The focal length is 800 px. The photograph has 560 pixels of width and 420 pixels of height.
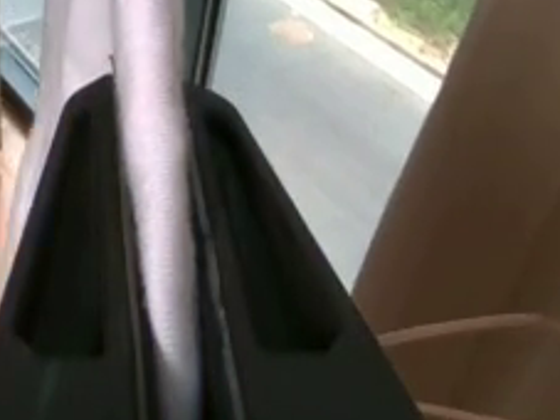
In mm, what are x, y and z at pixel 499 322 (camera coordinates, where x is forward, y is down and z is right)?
(841, 105, 201)

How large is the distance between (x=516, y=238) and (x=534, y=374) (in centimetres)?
13.0

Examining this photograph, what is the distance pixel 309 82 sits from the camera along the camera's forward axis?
4.437 ft

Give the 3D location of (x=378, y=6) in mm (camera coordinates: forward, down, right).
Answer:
(1195, -297, 138)

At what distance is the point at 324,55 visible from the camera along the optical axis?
1304 millimetres

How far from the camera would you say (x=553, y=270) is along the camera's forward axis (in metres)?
0.77

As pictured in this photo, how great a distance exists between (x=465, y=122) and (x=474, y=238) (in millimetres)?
128

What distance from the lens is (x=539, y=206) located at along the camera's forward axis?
0.75 meters

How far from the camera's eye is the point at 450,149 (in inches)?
28.91

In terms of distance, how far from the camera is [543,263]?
2.533 ft

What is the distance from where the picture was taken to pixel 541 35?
2.131ft

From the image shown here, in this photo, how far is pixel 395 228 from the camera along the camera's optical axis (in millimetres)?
808

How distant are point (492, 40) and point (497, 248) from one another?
0.21 m

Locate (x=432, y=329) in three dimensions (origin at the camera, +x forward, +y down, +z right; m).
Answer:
(0.874, 0.119, 0.147)

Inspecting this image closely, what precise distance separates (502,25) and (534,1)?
0.03m

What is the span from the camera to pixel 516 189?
74.3cm
